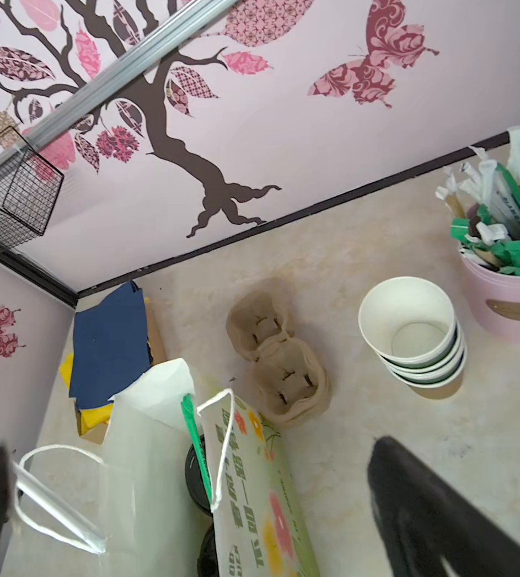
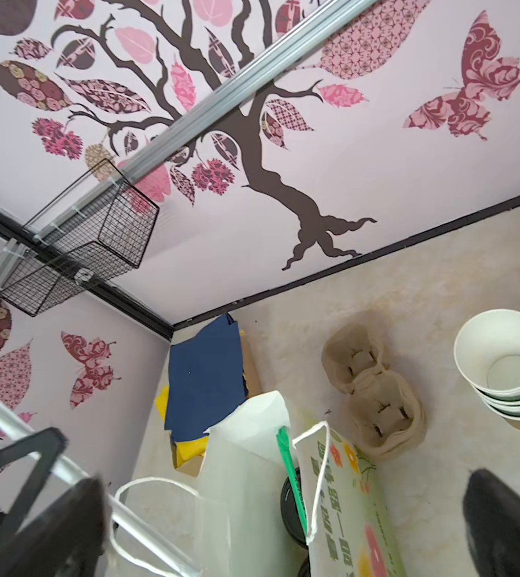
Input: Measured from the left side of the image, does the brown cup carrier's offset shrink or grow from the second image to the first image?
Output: shrink
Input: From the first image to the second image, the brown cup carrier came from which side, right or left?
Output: left
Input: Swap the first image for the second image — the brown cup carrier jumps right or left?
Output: right
